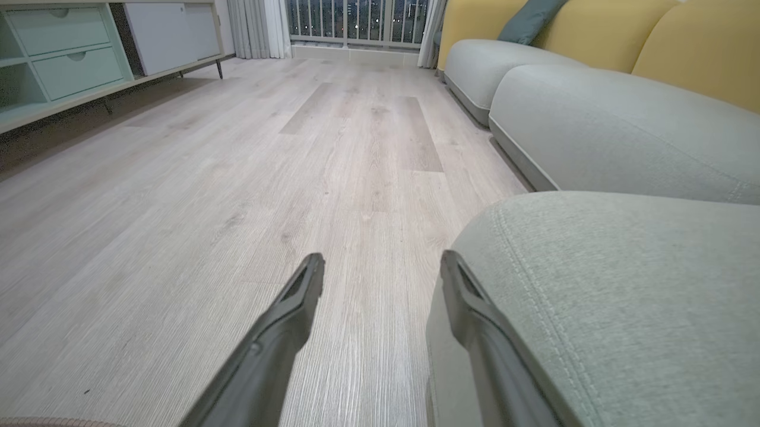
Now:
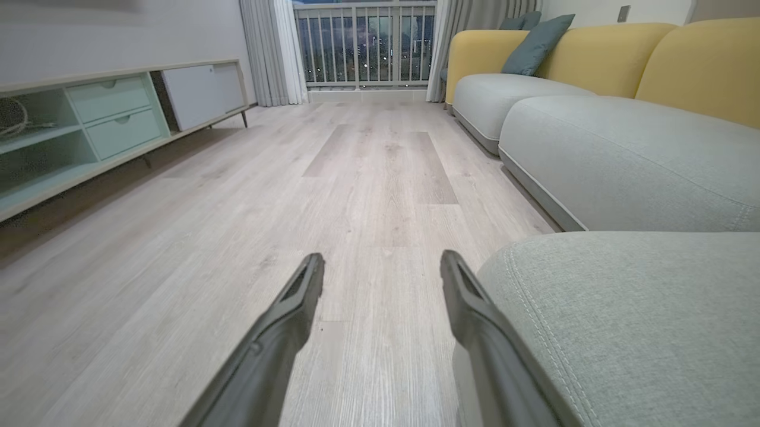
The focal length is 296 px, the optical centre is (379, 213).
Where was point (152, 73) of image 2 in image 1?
[112, 5]
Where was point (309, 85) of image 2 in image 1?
[292, 38]
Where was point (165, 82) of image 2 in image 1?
[128, 18]
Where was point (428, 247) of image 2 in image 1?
[409, 213]
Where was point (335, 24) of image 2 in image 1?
out of view
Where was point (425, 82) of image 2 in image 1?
[417, 45]
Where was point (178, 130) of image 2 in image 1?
[142, 74]
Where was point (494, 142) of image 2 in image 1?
[484, 111]
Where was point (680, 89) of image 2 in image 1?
[677, 68]
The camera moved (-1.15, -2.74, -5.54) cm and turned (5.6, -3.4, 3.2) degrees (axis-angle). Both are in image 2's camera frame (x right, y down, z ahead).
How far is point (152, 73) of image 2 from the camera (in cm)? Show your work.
Same point in image 1: (112, 5)
Lens distortion: too large to triangulate
Depth by eye ~ 147.3 cm
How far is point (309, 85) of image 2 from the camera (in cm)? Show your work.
Same point in image 1: (292, 38)
Lens distortion: small
With the camera's turn undone = (292, 38) rotated by (-5.6, 3.4, -3.2) degrees = (306, 82)
Parallax in x = 306 - 309 = -3 px, too small to triangulate
Depth by eye ~ 383.9 cm
